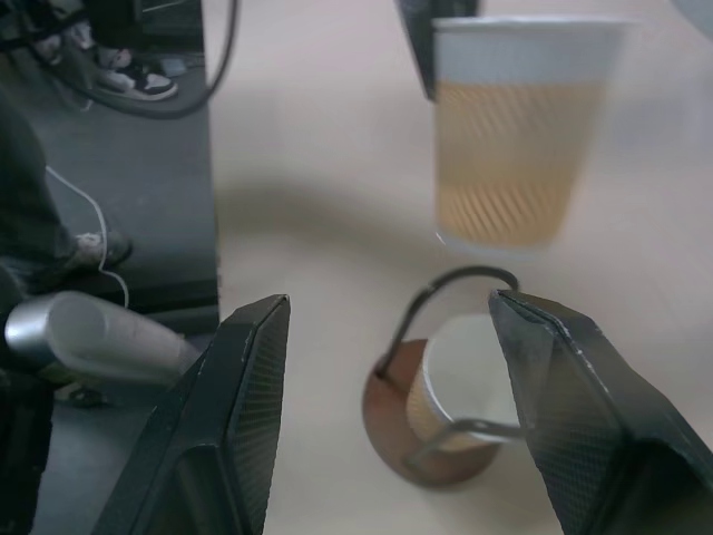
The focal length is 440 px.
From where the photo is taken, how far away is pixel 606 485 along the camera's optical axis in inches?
2.43

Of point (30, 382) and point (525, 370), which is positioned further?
point (30, 382)

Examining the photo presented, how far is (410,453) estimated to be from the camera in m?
0.301

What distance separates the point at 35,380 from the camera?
414 millimetres

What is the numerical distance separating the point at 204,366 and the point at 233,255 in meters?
0.317

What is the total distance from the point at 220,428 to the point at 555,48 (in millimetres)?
157

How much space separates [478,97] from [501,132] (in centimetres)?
1.6

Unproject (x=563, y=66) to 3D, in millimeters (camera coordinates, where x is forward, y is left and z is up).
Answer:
(151, -73, 70)

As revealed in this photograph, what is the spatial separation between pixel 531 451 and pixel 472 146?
127 mm

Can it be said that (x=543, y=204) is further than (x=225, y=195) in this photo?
No

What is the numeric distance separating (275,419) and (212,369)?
2.0 centimetres

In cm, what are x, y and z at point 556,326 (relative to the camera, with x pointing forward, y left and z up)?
(7.5, -3.5, -1.0)

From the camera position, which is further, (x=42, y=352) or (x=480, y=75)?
(x=42, y=352)

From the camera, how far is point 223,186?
41.1cm

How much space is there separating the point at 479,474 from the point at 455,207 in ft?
0.653

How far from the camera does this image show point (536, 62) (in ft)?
0.496

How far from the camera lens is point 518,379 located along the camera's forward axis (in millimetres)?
87

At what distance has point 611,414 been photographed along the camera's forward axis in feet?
0.198

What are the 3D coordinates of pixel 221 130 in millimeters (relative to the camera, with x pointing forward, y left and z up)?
(446, 133, 139)

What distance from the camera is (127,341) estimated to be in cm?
46.7

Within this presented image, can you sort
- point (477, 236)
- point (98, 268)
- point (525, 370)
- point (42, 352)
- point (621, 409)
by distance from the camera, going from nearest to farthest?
point (621, 409), point (525, 370), point (477, 236), point (42, 352), point (98, 268)

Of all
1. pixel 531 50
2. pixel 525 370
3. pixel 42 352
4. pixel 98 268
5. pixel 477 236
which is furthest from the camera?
pixel 98 268

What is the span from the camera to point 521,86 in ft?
0.511
